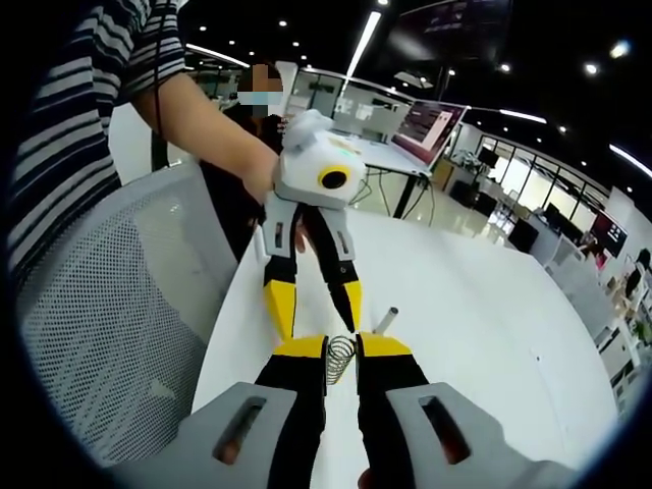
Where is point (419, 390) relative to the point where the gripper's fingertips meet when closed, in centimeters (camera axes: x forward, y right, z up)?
(-7.0, 2.4, 1.1)

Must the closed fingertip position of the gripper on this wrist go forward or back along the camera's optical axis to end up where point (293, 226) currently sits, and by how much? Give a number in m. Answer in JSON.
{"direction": "forward", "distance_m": 0.073}

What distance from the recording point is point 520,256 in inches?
27.75

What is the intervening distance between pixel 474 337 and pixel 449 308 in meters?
0.076

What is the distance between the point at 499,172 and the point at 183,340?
245.90 inches

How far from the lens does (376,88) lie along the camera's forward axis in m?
4.353

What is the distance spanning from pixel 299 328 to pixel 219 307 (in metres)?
0.118

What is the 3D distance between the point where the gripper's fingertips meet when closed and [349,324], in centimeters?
6.0

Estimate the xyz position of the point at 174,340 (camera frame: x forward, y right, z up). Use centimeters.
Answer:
(17.0, -17.7, -11.1)

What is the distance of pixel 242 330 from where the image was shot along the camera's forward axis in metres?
0.227

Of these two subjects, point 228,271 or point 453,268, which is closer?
point 228,271

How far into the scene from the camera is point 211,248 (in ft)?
0.875

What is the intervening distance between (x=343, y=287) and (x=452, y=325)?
0.251m

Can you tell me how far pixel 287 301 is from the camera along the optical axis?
0.532ft

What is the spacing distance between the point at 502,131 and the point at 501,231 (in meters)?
2.845

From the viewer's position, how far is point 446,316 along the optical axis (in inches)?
12.88

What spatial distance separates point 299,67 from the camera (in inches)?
166.07

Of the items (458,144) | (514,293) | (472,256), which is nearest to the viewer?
(514,293)

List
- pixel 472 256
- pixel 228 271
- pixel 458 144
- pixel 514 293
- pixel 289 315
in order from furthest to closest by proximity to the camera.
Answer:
1. pixel 458 144
2. pixel 472 256
3. pixel 514 293
4. pixel 228 271
5. pixel 289 315

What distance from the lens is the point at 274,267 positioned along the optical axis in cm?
16.9

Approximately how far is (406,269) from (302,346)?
36.4 centimetres

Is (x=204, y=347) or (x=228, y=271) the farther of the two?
(x=228, y=271)

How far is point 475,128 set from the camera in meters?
4.407

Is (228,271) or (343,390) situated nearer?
(343,390)

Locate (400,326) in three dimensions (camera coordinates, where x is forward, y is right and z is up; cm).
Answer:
(29.2, 9.8, -12.7)

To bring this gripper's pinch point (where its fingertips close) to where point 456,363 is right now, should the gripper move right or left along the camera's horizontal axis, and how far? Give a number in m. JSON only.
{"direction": "right", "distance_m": 0.177}

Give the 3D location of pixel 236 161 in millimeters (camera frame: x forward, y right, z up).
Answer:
(226, -116, 94)
